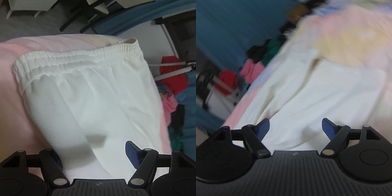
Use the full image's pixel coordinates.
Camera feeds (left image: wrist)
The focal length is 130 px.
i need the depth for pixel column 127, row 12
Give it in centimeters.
Around 146.2 cm.
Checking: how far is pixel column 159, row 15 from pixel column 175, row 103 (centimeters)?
Best guess: 114.9 cm.
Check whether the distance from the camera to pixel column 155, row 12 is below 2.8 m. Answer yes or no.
yes
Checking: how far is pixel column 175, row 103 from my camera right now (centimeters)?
Close to 141.2 cm.
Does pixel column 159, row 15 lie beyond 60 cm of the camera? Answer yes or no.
yes
